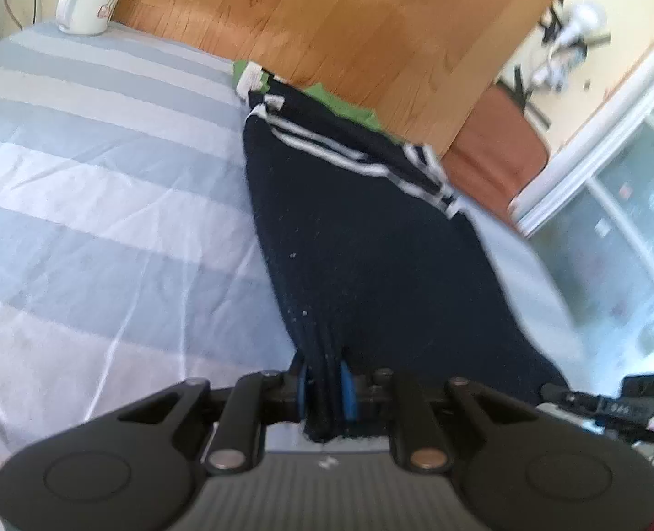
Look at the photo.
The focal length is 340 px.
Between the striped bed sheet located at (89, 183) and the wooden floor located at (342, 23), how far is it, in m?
Just about 0.503m.
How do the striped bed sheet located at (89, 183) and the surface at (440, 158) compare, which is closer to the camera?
The striped bed sheet located at (89, 183) sits closer.
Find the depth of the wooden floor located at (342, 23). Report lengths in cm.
Roughly 47.7cm from the viewpoint.
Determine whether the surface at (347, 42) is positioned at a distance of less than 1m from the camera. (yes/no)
yes
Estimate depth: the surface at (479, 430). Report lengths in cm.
It's 6.4cm away.
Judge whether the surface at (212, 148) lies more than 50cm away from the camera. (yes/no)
no
